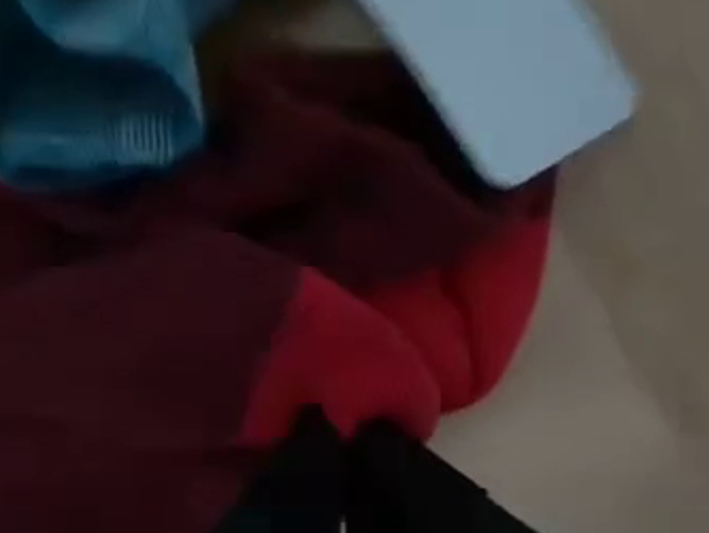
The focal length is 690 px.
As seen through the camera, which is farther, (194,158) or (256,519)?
(194,158)

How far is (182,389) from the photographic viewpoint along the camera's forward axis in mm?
113

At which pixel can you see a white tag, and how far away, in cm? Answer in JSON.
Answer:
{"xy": [484, 43], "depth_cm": 12.6}

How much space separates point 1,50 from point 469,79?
0.08 metres

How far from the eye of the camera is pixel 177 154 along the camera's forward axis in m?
0.12

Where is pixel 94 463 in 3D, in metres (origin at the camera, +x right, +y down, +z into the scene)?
(-0.046, 0.035, 0.116)

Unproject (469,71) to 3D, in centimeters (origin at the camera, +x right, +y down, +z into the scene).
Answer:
(1.9, -3.3, 12.4)

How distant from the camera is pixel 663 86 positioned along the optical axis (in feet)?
0.43

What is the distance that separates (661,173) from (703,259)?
18mm

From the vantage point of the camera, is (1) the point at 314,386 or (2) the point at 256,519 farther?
(1) the point at 314,386

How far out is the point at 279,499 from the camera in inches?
2.73

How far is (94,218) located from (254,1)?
0.169 ft

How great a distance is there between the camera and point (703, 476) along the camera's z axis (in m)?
0.14

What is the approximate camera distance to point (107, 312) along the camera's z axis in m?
0.12

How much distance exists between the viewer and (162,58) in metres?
0.11

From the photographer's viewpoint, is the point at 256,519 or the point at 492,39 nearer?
the point at 256,519

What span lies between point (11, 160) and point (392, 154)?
6.5 cm

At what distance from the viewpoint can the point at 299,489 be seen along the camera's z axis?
7.3 centimetres
